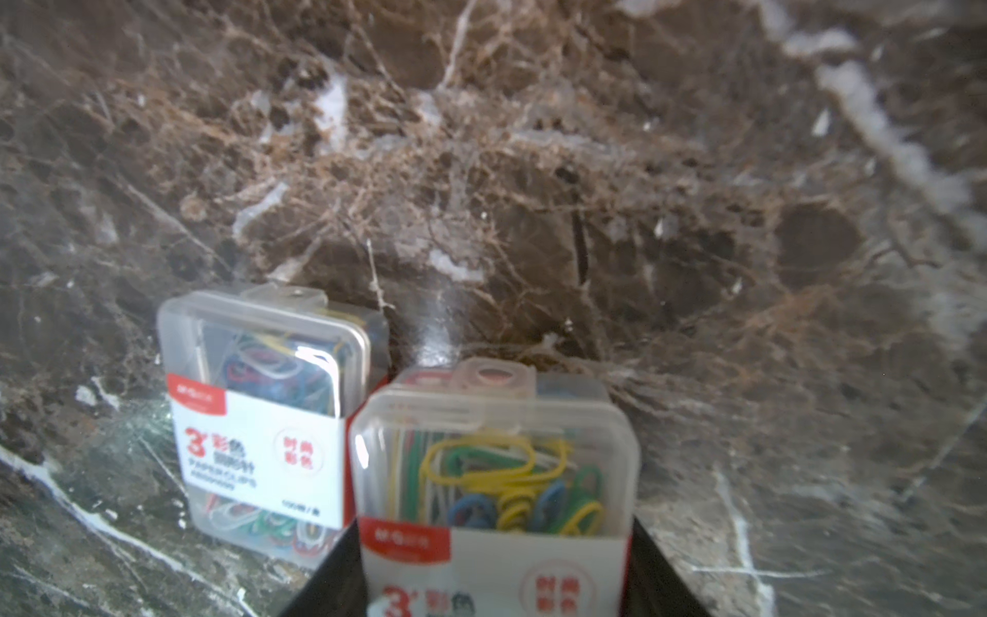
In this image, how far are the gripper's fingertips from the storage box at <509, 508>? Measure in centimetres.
Approximately 4.0 centimetres.
